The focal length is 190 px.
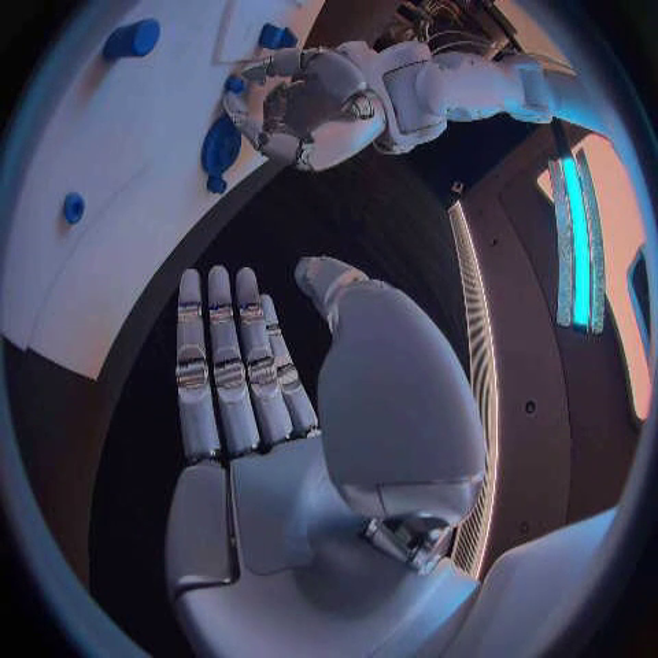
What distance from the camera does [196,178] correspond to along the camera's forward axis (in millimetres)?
154

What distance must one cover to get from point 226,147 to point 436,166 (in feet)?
10.20

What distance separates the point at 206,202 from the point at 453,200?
3.45m

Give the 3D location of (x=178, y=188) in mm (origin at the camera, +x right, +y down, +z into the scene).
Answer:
(-154, -119, 136)

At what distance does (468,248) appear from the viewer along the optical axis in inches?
81.40

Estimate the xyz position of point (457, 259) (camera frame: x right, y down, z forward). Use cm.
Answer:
(185.8, -77.0, 210.9)

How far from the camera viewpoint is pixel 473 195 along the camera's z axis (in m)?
1.91

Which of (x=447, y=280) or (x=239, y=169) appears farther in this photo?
(x=447, y=280)

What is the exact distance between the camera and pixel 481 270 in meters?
1.82

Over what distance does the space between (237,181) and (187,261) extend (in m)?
0.13

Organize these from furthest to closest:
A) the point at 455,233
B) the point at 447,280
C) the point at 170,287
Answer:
the point at 455,233, the point at 447,280, the point at 170,287

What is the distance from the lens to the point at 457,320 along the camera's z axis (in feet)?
5.44

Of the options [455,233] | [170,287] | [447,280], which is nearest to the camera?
[170,287]

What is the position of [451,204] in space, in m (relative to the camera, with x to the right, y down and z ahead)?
(2.123, -1.649, 2.364)

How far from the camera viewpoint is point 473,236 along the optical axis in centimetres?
197.4

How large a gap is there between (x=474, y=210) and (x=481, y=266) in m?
0.74

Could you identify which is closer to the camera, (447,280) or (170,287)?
(170,287)

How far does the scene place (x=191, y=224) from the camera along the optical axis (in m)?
0.19

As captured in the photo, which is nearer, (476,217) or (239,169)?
(239,169)

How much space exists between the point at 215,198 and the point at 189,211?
54mm

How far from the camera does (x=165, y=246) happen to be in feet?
0.52

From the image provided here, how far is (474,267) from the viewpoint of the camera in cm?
193.6

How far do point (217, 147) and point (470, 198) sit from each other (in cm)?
329.6
